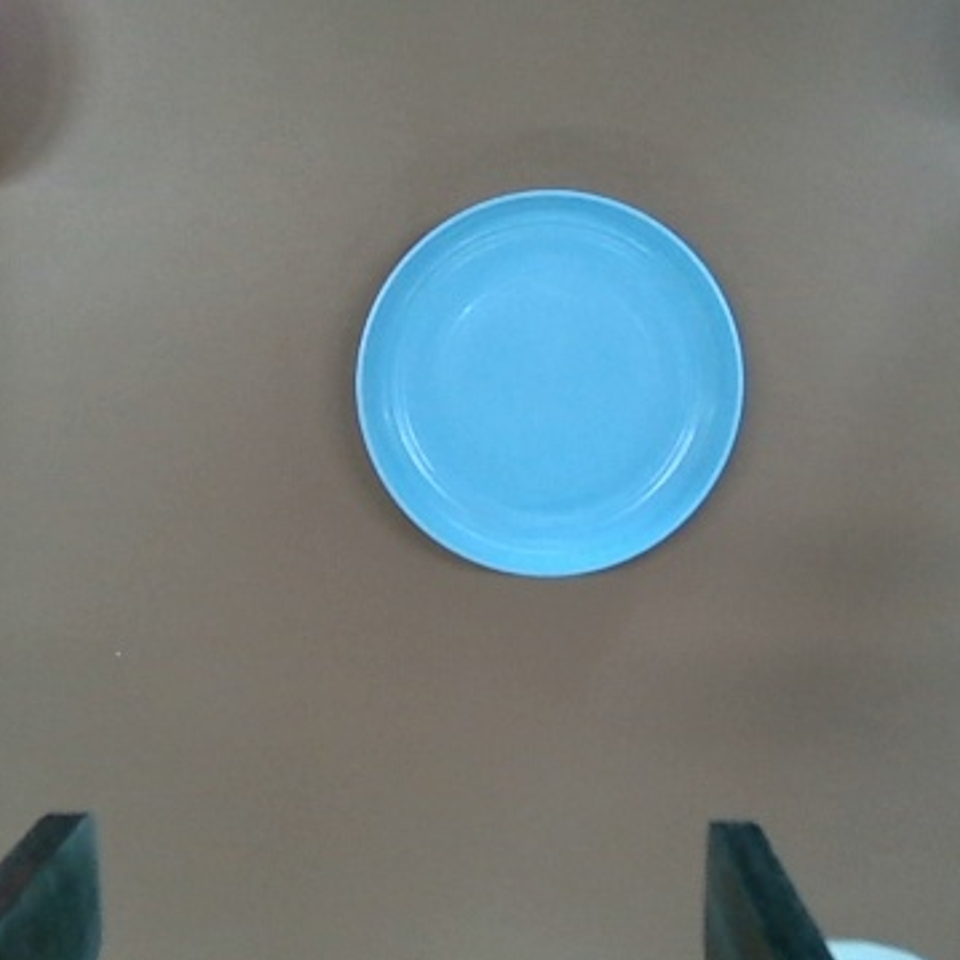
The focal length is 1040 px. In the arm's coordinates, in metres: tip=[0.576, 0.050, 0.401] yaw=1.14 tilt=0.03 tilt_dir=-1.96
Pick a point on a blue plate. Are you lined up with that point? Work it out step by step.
Blue plate: at (546, 383)
Spot straight below the gripper: (477, 494)
Gap right in the image ≈ 0.037 m
Gap up in the image ≈ 0.059 m
Image right, in the arm's axes = (cos(yaw), sin(yaw)) = (cos(1.14), sin(1.14)) = (0.418, 0.909)
Image up, in the arm's axes = (-sin(yaw), cos(yaw)) = (-0.909, 0.418)
Move = gap right × image right + gap up × image up = 0.037 × (0.418, 0.909) + 0.059 × (-0.909, 0.418) = (-0.038, 0.058) m
Target = tip + move = (0.576, 0.050) + (-0.038, 0.058) = (0.538, 0.108) m
Length of the move = √((-0.038)² + 0.058²) = 0.069 m
Lined up (within 0.02 m)? 0.069 ≥ 0.02, so no
